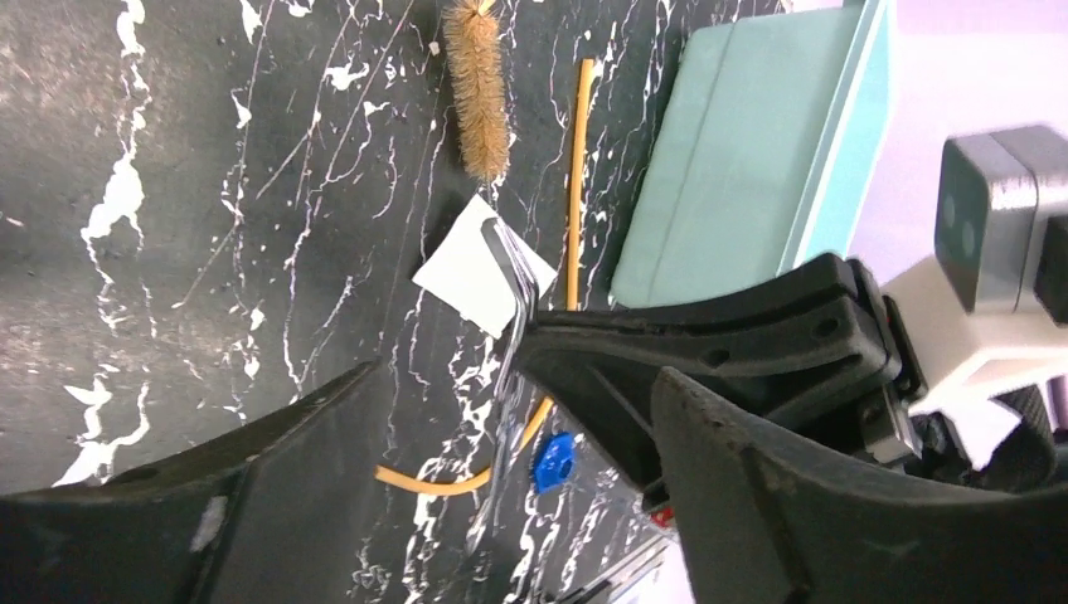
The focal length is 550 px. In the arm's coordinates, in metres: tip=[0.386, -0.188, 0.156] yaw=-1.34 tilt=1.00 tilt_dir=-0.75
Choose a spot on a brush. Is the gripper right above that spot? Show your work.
Brush: at (472, 30)
Spot straight below the gripper: (260, 272)
Offset right in the image ≈ 0.104 m
Offset up in the image ≈ 0.096 m
Image right, in the arm's axes = (cos(yaw), sin(yaw)) = (cos(-1.34), sin(-1.34)) = (0.229, -0.973)
Image up, in the arm's axes = (-sin(yaw), cos(yaw)) = (0.973, 0.229)
Move = offset right × image right + offset up × image up = 0.104 × (0.229, -0.973) + 0.096 × (0.973, 0.229) = (0.117, -0.079) m
New position = tip + move = (0.386, -0.188) + (0.117, -0.079) = (0.503, -0.267) m
Distance to move = √(0.117² + (-0.079)²) = 0.141 m
Lined up (within 0.02 m)? 0.141 ≥ 0.02, so no
